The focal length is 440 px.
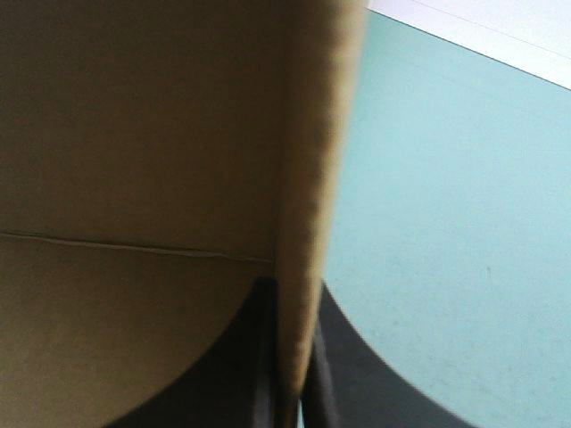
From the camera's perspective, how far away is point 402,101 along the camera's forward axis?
34.1 centimetres

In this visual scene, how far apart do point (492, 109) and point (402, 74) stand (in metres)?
0.074

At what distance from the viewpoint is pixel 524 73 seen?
15.11 inches

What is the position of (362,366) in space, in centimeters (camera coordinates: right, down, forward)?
(1.4, 3.0, 7.8)

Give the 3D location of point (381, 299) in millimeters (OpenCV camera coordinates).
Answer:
(53, 58, 241)

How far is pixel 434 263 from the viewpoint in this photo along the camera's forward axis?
0.847ft

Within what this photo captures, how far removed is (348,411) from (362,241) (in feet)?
0.662

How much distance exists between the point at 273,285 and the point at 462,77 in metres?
0.324

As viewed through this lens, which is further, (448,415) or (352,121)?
(352,121)

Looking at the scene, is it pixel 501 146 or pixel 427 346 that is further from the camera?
pixel 501 146

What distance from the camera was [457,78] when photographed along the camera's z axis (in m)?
0.368

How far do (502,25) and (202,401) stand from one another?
0.465 meters

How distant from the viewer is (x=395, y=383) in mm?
72

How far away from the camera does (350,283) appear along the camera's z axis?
0.802 feet

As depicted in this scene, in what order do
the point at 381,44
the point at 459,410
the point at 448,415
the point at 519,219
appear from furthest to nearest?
the point at 381,44 → the point at 519,219 → the point at 459,410 → the point at 448,415

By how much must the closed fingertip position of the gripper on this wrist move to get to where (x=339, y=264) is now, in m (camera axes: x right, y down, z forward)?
(0.030, 0.008, 0.128)

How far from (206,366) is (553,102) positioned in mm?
386

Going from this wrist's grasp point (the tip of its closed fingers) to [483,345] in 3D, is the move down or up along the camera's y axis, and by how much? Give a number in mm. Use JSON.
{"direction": "down", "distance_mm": 48}

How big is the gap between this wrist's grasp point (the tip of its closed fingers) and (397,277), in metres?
0.143

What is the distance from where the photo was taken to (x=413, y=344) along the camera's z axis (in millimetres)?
229

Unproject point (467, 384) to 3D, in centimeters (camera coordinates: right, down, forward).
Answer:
(9.1, 9.5, 22.1)

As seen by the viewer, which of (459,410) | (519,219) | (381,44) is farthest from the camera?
(381,44)

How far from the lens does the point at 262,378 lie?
7.3cm

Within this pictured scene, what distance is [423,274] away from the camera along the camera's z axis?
25.3 cm

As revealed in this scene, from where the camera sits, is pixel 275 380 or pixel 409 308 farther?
pixel 409 308

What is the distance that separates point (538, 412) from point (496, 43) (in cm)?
31.9

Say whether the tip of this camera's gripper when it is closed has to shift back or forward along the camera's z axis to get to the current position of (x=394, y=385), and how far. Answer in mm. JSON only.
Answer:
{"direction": "back", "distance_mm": 51}
